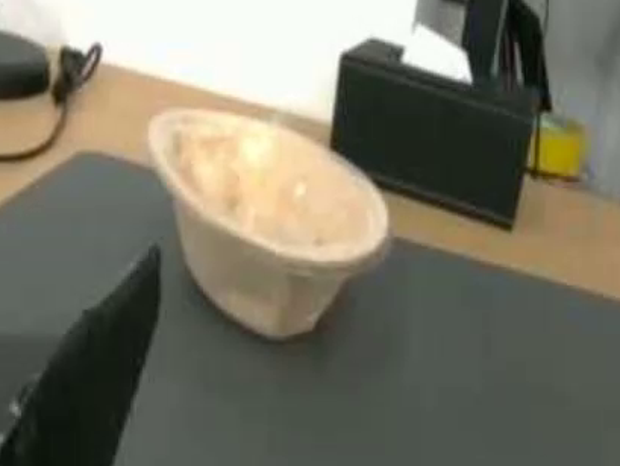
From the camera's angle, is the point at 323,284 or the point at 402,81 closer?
the point at 323,284

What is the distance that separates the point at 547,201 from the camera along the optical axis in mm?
823

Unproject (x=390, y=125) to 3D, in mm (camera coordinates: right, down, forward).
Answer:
(83, -81, 740)

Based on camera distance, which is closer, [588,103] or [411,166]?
[411,166]

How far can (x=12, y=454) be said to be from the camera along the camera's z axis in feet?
0.294

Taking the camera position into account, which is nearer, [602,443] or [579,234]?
[602,443]

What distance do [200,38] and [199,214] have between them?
542mm

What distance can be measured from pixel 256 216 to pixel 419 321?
0.136 m

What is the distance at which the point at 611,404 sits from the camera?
48.4 centimetres

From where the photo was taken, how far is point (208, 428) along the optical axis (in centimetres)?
40.3

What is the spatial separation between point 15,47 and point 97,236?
34.9 cm

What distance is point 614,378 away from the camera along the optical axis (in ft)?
1.678

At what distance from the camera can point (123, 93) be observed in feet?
2.874

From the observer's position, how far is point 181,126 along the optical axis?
1.821ft

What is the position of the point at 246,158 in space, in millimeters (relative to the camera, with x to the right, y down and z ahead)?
(-47, -43, 584)

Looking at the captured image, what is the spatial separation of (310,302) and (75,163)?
30.4cm

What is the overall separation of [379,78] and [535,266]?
0.208 meters

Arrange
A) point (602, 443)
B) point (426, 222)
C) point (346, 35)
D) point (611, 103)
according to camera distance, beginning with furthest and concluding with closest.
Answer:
point (611, 103) → point (346, 35) → point (426, 222) → point (602, 443)

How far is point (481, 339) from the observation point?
0.527 meters

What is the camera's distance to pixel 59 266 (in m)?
0.515

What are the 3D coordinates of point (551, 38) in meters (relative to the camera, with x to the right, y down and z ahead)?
(1.058, -0.637, 3.168)

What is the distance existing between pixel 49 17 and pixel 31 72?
0.212 m

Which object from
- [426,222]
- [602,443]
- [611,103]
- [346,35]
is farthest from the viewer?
[611,103]
